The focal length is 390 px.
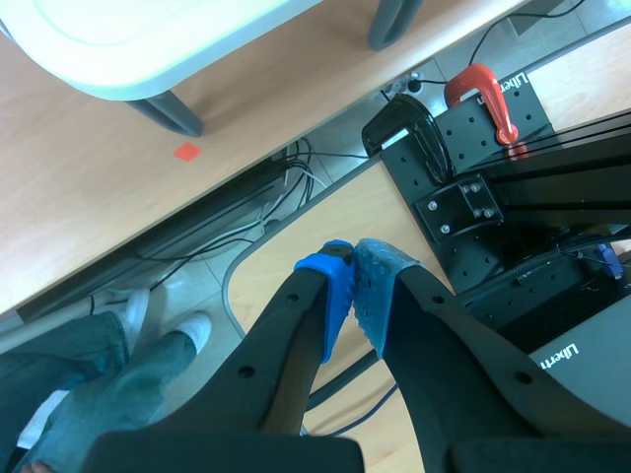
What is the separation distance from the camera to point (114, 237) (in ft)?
1.469

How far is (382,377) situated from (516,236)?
22.8cm

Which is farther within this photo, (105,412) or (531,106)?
(105,412)

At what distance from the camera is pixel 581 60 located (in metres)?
0.449

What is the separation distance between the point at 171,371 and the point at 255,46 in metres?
0.813

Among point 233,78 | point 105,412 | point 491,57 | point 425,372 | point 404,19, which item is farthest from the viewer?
point 491,57

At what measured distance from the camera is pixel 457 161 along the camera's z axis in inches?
17.21

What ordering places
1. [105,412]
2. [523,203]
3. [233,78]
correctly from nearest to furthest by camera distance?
[523,203]
[233,78]
[105,412]

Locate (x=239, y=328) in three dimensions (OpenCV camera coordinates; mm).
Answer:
(-91, 96, 444)

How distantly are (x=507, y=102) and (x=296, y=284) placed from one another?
0.437m

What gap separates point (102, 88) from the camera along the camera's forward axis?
0.735ft

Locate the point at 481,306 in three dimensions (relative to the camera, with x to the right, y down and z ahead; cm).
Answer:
(19.0, 7.3, 45.1)

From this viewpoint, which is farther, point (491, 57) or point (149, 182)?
point (491, 57)

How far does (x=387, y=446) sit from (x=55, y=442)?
0.605 m

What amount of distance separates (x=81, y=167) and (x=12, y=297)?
0.575 feet

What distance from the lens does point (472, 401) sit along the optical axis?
0.072m

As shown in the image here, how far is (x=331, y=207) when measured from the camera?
17.37 inches

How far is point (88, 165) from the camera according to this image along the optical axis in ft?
1.435

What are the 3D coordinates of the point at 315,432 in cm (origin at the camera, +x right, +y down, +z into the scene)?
(-0.5, 22.7, 46.7)

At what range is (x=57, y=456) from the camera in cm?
67.7

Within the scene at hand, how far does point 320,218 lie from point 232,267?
117 mm

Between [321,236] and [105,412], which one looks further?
[105,412]

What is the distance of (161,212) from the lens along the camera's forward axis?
0.448 meters
